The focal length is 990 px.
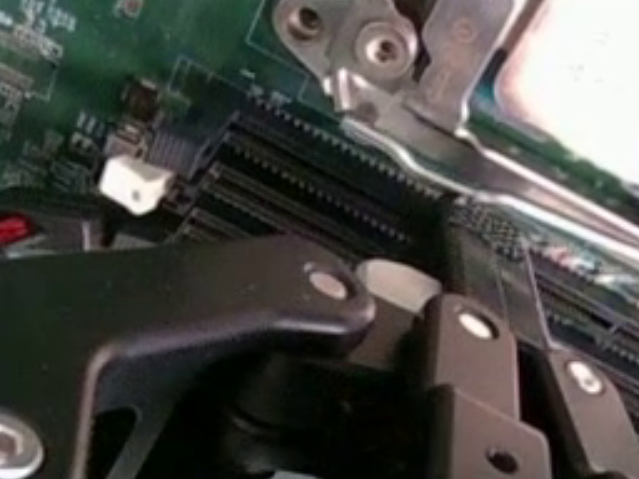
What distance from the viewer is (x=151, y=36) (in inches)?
6.23

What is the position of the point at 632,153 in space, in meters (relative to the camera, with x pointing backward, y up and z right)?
(-0.138, 0.012, 0.044)

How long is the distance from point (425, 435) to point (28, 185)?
0.110 m

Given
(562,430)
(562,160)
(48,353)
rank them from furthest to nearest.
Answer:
(562,160) → (562,430) → (48,353)

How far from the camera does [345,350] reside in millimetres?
111

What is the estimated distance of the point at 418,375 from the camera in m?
0.108

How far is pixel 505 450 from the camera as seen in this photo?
0.305ft

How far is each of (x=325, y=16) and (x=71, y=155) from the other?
5.4 cm

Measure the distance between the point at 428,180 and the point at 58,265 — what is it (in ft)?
0.249

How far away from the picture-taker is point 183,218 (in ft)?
0.535

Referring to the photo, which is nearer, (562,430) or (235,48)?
(562,430)

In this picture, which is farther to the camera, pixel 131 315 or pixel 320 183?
pixel 320 183

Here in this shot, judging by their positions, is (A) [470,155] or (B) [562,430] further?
(A) [470,155]

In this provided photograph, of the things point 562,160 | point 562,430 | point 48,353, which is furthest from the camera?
point 562,160

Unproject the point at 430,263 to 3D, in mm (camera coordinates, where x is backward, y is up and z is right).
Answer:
(-162, -4, 18)

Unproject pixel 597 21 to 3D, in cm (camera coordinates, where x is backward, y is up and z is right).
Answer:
(-13.0, 2.9, 3.7)

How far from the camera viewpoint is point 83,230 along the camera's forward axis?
0.508 ft

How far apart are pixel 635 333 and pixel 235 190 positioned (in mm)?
70

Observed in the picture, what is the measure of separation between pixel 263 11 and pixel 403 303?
0.052 meters

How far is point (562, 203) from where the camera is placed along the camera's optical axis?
6.01 inches

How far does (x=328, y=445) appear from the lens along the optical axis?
0.110 meters

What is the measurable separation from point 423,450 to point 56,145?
10.5cm

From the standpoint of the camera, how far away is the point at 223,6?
0.152 m
